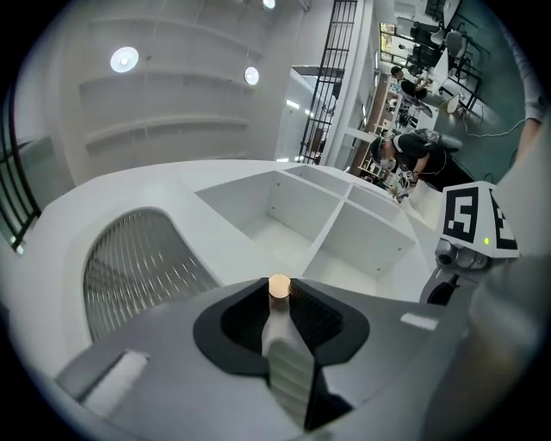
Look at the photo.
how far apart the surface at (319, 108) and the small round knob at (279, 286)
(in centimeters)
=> 503.5 centimeters.
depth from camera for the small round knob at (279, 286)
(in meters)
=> 0.106 meters.
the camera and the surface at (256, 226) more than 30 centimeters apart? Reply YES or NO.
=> YES.
